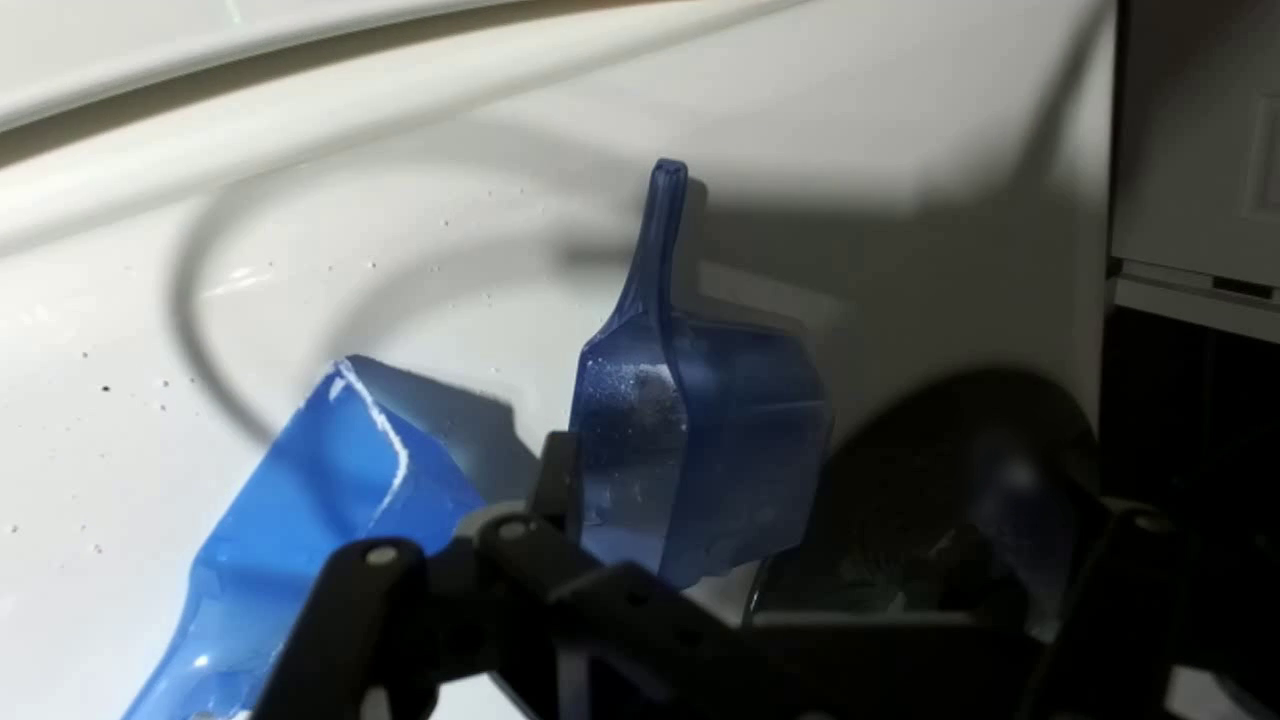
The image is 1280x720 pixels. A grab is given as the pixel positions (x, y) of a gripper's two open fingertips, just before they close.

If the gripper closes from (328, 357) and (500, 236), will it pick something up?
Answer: No

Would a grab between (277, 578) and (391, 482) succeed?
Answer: No

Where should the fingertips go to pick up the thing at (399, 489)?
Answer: [[344, 511], [453, 418]]

